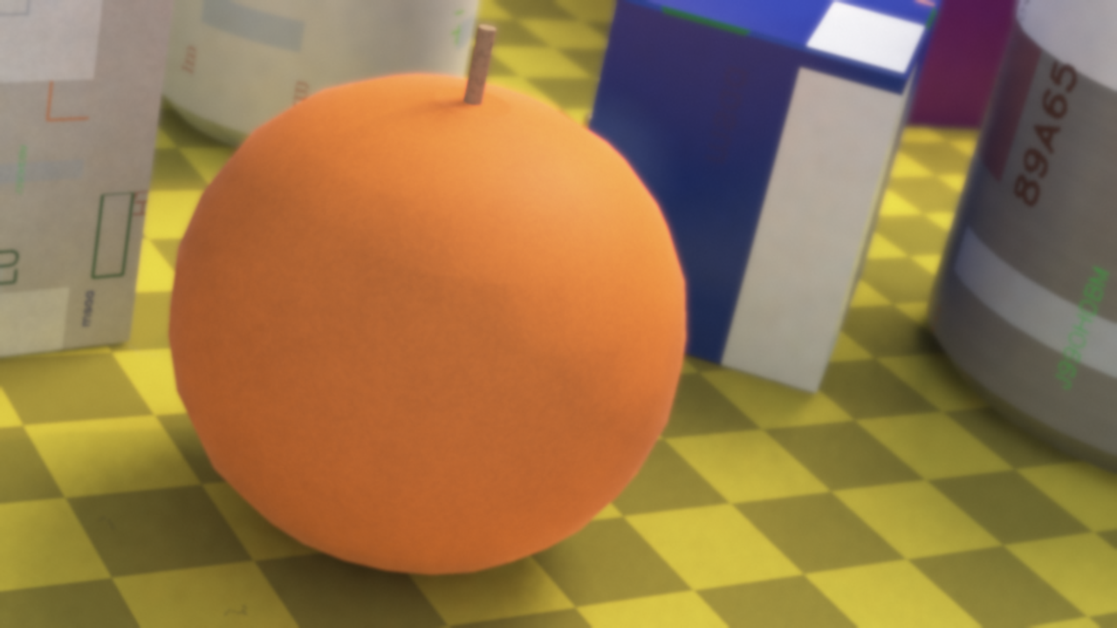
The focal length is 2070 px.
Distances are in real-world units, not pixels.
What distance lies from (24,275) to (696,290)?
114 mm

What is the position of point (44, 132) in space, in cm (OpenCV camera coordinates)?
(-7.4, -2.6, 29.8)

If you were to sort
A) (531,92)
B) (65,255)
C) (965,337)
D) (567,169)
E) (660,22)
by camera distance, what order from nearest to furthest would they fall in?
1. (567,169)
2. (65,255)
3. (660,22)
4. (965,337)
5. (531,92)

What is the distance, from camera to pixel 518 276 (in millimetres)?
248

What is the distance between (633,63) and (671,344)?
90 mm

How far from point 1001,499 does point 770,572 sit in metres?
0.06

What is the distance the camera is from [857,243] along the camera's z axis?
0.35 metres

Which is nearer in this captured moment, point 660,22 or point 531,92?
point 660,22

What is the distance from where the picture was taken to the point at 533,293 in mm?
249

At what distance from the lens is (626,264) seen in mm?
258

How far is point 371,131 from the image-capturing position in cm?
25.7

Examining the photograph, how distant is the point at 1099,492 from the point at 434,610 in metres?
0.13

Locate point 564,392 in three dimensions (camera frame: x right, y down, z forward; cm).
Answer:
(0.1, 0.9, 25.2)

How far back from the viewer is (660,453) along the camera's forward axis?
1.075 feet

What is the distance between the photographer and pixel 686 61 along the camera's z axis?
0.34m

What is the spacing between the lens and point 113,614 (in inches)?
10.23

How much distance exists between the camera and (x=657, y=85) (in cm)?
34.5

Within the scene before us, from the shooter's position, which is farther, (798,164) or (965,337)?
(965,337)

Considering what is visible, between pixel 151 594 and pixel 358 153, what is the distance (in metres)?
0.06

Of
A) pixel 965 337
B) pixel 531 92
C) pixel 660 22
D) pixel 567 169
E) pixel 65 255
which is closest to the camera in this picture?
pixel 567 169

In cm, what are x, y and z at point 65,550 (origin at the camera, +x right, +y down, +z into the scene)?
(-6.4, 3.1, 27.0)

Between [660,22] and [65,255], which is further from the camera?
[660,22]

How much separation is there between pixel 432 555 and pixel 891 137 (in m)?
0.12
